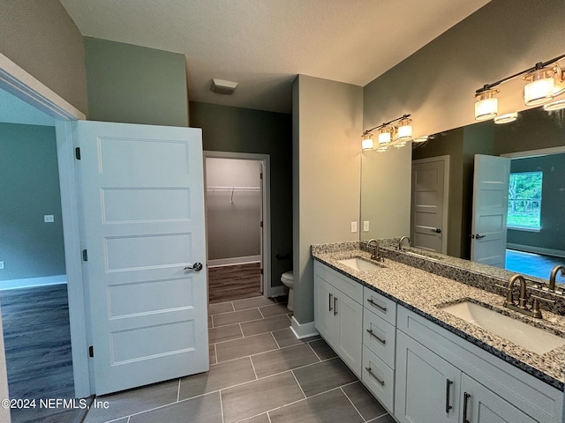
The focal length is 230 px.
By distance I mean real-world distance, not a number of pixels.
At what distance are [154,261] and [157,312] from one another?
414 millimetres

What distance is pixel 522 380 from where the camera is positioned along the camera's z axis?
838mm

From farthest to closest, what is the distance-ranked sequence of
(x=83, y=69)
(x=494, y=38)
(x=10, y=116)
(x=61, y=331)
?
(x=10, y=116)
(x=61, y=331)
(x=83, y=69)
(x=494, y=38)

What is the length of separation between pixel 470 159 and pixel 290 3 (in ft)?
5.32

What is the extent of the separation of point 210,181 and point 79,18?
3.62 meters

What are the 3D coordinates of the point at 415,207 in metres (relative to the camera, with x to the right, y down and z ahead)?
(1.22, -0.04, 2.11)

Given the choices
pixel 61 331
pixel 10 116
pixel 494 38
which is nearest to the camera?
pixel 494 38

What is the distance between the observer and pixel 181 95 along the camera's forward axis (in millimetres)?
2018

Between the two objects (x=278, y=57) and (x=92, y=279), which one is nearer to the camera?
(x=92, y=279)

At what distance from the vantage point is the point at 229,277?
4.41 m

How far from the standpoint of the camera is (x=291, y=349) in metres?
2.27

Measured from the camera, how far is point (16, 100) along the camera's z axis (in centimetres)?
294

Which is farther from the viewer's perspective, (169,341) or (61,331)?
(61,331)

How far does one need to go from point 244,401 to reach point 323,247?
147 cm

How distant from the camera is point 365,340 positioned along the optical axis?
1.68 meters

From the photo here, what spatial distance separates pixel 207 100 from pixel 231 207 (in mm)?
2701

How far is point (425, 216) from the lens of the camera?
2012 millimetres

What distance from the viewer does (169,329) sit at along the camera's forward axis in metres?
1.87

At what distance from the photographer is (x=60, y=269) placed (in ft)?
13.3

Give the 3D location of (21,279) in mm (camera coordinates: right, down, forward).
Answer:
(-4365, 1145, 3854)

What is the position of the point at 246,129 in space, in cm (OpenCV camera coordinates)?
(-51, -116, 327)

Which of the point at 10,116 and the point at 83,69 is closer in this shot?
the point at 83,69

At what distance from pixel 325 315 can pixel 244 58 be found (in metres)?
2.49
